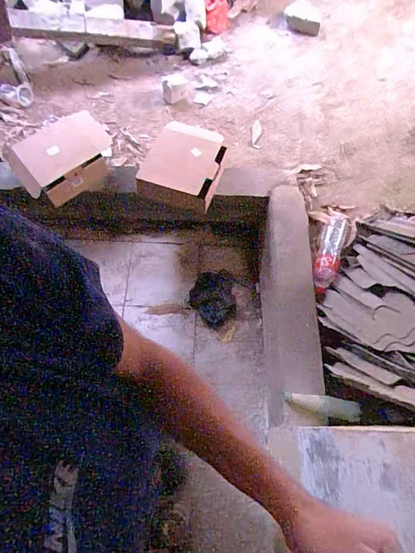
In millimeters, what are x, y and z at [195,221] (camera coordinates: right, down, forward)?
(-48, -227, 1468)

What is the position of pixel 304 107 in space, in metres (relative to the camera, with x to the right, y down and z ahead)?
(0.453, -0.789, 1.669)

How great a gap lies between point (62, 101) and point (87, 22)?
423 mm

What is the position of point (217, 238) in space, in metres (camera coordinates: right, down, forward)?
(0.042, -0.156, 1.477)

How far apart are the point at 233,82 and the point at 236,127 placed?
267 mm

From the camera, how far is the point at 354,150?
1.522 metres

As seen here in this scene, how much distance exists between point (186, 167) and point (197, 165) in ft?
0.154

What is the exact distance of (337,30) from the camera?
6.192 ft

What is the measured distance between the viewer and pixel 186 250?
59.89 inches

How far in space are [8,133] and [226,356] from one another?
1.548m

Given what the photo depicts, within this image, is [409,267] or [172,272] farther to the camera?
[172,272]

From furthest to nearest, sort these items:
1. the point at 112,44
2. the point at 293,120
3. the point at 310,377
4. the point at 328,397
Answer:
1. the point at 112,44
2. the point at 293,120
3. the point at 310,377
4. the point at 328,397

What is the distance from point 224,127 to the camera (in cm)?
163.5

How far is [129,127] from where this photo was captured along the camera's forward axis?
5.609 feet

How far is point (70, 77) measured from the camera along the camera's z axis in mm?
1979

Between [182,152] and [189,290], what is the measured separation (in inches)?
21.66

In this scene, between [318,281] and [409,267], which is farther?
[318,281]

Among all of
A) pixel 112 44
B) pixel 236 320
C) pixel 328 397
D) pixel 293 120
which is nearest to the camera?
pixel 328 397

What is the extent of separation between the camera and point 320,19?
1890mm

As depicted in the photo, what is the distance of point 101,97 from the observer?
1812mm

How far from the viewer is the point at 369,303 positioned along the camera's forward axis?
1085 millimetres

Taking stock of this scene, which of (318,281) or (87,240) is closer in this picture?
(318,281)

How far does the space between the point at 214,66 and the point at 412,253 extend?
128.8cm
